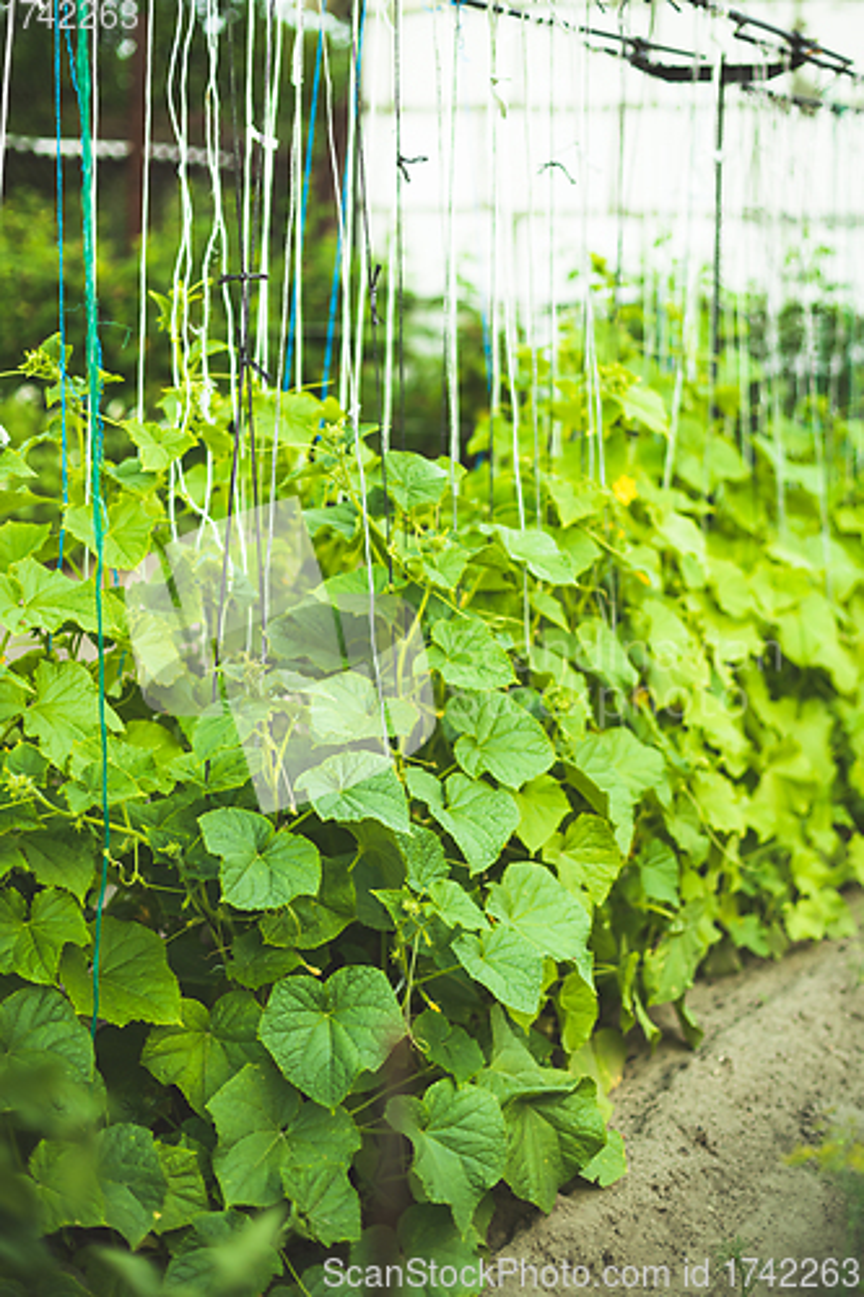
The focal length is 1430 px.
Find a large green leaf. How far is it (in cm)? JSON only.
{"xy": [540, 1116], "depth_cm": 117.7}
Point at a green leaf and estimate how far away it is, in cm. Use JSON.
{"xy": [276, 1140], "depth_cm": 105.2}
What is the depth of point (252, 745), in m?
1.12
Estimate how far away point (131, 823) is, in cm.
110.5
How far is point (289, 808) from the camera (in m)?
1.11
